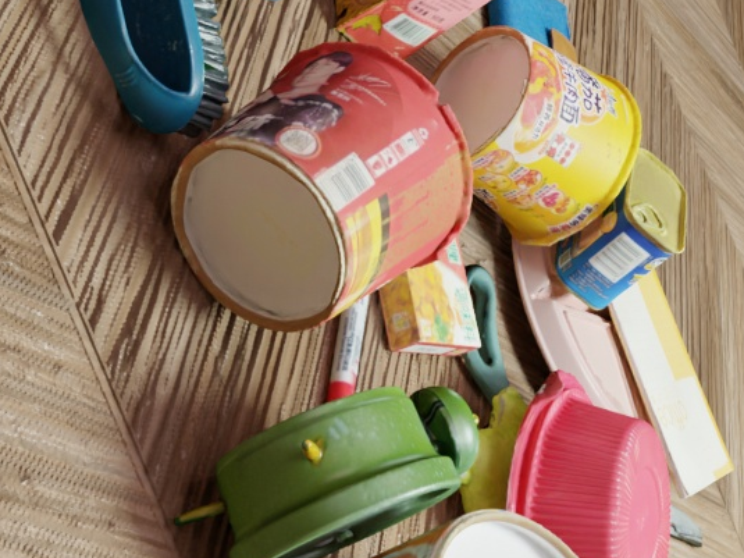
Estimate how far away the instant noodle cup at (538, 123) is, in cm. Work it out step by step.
Edge pixels: (457, 46), (607, 208)
Actual size ≈ 16.0 cm
Size in the image = √((607 − 457)² + (208 − 46)²) = 221 px
Focal length ≈ 1280 px
Distance from the camera = focal length × actual size / size in the image = 1280 × 16.0 / 221 = 92.7 cm
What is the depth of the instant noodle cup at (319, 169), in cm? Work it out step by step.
Edge pixels: (207, 291), (434, 85)
Actual size ≈ 16.2 cm
Size in the image = √((434 − 207)² + (291 − 85)²) = 307 px
Distance from the camera = focal length × actual size / size in the image = 1280 × 16.2 / 307 = 67.5 cm
